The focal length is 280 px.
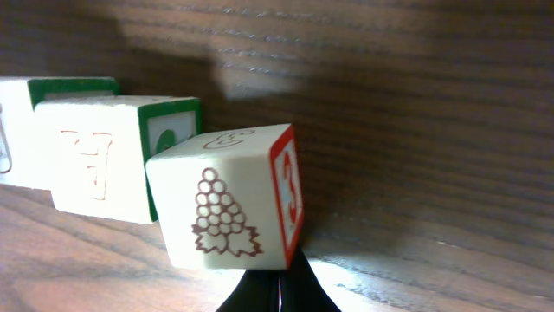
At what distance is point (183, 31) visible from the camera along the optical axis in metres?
0.085

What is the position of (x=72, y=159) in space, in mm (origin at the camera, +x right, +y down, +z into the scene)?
(-50, 1, 69)

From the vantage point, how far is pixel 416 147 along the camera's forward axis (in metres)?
0.078

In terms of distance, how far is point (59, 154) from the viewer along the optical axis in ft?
0.228

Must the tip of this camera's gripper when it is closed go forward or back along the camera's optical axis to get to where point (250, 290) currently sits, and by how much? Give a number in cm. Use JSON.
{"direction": "back", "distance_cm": 3.4}

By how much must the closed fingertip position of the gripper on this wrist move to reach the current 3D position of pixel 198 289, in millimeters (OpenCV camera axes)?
(-30, 19, 16)

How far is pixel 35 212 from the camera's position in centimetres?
12.1

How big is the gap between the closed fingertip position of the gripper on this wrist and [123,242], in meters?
0.064

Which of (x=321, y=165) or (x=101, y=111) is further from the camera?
(x=321, y=165)

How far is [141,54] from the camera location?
90 mm

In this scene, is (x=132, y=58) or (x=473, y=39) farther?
(x=132, y=58)

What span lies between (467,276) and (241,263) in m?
0.070

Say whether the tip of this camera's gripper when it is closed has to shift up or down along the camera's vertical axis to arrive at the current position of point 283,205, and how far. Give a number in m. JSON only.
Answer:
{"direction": "up", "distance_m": 0.023}

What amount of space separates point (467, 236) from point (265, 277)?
0.061 meters

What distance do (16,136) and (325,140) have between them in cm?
8.3

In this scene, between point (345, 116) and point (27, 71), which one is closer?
point (345, 116)

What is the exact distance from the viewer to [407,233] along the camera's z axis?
8.5 cm

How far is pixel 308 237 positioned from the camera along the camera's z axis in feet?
0.307

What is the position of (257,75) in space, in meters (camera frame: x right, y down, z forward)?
(-0.005, -0.023, 0.083)

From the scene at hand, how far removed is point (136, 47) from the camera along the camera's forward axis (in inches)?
3.53

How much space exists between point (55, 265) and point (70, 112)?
0.101m

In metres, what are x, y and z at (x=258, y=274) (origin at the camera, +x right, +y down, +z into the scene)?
(-0.004, 0.028, 0.067)

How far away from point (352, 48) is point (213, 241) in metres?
0.061

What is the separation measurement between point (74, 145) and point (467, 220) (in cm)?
10.7

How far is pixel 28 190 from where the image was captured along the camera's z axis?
11.9 cm
